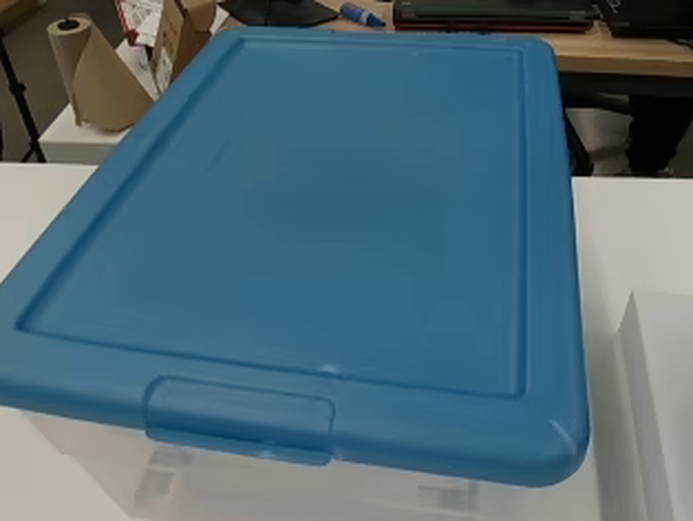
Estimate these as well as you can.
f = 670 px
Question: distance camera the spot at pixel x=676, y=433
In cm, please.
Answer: 46.1 cm, roughly.

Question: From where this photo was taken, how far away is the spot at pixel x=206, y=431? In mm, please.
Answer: 292 mm, roughly.

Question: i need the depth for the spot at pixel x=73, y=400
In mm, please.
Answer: Looks like 300 mm.

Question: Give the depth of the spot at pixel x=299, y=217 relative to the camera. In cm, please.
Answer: Roughly 41.3 cm from the viewpoint.

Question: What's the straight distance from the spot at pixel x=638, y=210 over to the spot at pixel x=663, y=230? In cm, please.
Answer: Estimated: 3.7 cm.

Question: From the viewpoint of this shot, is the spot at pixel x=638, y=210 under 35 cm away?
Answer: no

